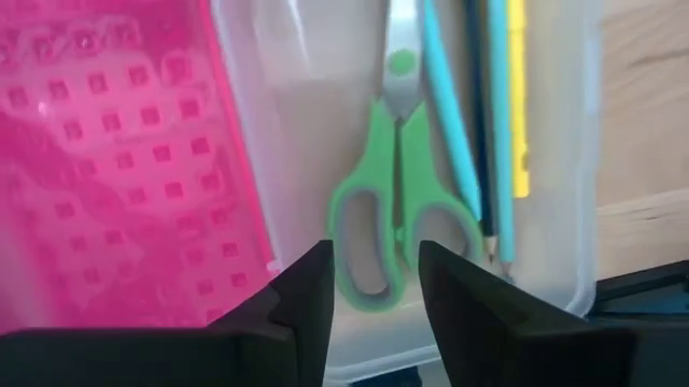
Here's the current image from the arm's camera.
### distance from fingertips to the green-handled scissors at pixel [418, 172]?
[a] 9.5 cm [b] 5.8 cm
[b]

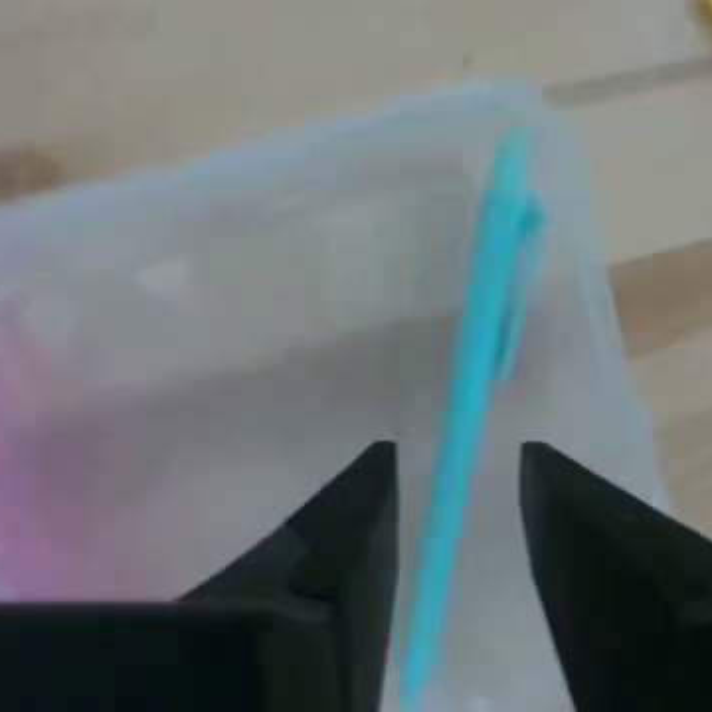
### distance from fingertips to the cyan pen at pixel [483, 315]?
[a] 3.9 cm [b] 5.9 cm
[b]

